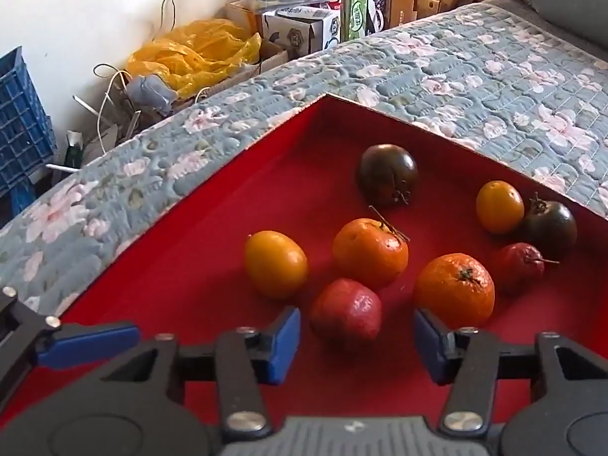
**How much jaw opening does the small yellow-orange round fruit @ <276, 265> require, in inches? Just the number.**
1.3

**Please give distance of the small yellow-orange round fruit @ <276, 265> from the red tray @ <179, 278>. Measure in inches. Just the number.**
2.5

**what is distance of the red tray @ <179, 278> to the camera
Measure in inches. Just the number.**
7.5

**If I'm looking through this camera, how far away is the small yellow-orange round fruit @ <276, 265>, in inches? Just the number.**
7.0

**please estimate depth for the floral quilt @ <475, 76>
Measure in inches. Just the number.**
14.3

